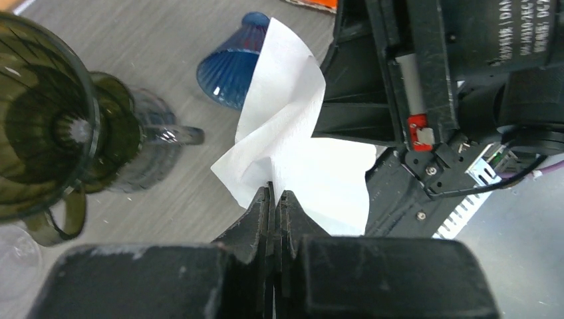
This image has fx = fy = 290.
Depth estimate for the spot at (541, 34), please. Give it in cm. 10.1 cm.
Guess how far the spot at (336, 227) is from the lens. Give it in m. 0.189 m.
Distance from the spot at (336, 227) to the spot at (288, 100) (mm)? 90 mm.
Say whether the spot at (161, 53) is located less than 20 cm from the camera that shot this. Nope.
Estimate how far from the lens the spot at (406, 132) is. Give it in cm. 13.8 cm.
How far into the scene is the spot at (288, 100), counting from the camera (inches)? 7.6 in.
